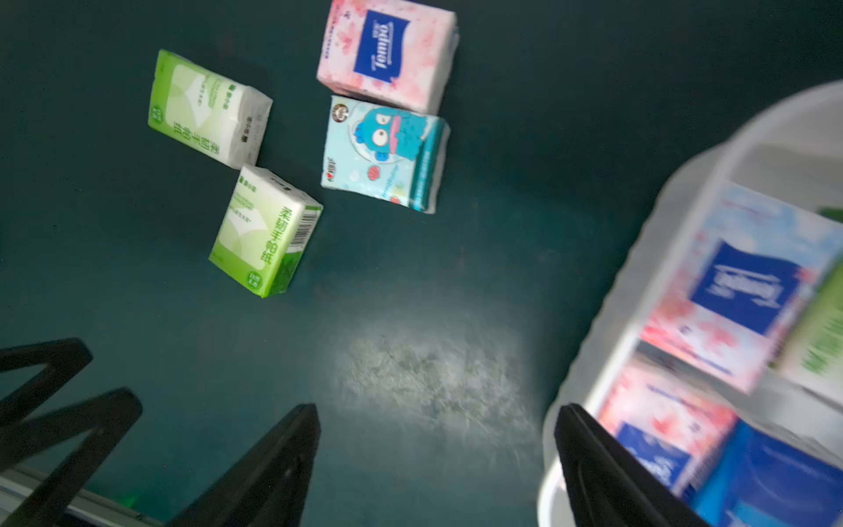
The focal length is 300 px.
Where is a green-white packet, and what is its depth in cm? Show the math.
Position in the image: (212, 112)
Endpoints: (190, 146), (220, 75)
Size in the image = √((220 − 190)² + (146 − 75)²) = 77 px
Actual size ≈ 5.1 cm
Depth = focal length × actual size / size in the image = 300 × 5.1 / 77 = 19.9 cm
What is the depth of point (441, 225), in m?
0.212
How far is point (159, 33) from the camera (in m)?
0.242
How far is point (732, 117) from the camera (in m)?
0.173
